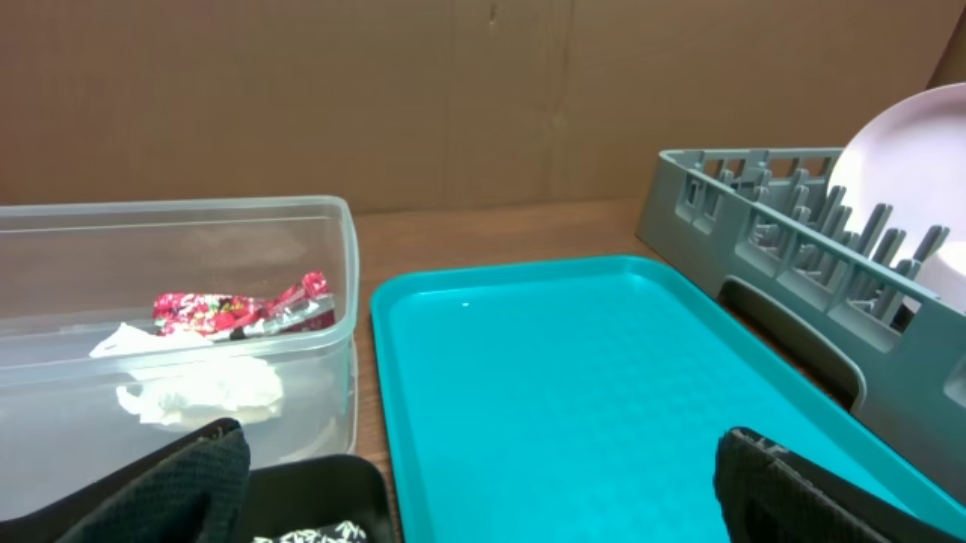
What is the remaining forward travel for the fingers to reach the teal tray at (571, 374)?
Approximately 22.6 cm.

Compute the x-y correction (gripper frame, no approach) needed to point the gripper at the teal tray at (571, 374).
Right 6.5 cm, down 15.8 cm.

